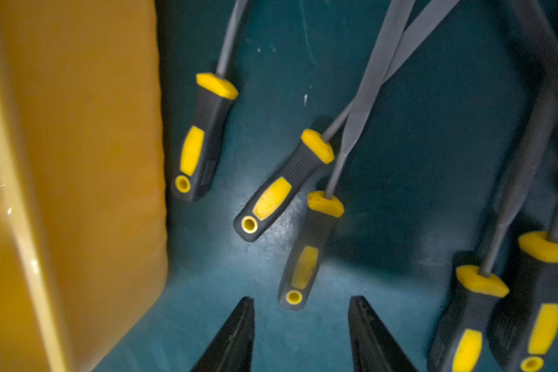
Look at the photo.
axial distance tip to the black-and-yellow handle seen at [314, 155]:
0.030 m
lateral correction for the thin grey shaft seen at [235, 17]:
left
fingertip plane to the thin grey shaft seen at [235, 17]:
0.055 m
the black-and-yellow handle seen at [314, 155] offset above or below gripper aim (wrist camera):
up: 0.056 m
left/right shift for the black-and-yellow handle seen at [314, 155]:
right: 0.009 m
